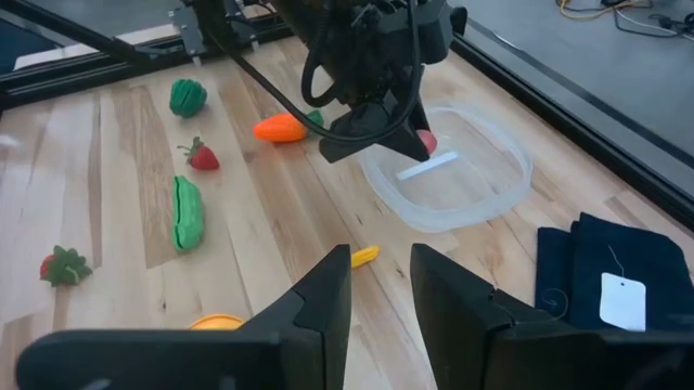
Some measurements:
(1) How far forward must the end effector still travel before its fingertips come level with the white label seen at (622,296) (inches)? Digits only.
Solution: 6.8
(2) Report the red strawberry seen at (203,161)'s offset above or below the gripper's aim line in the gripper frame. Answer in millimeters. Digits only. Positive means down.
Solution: 58
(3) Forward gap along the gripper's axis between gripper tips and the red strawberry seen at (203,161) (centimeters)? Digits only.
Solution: 33.5
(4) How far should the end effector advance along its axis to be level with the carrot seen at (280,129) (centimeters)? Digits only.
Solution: 36.7
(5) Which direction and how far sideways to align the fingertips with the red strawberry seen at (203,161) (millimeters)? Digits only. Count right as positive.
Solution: -194
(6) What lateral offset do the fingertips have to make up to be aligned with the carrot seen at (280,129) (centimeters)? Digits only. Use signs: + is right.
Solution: -10.0
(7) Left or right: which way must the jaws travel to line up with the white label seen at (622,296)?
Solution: right
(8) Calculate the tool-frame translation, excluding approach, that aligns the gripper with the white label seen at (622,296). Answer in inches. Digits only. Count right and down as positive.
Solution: [9.5, 5.6]
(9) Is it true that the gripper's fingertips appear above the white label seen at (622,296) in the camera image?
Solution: yes
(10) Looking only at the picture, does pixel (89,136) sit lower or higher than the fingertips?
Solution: higher
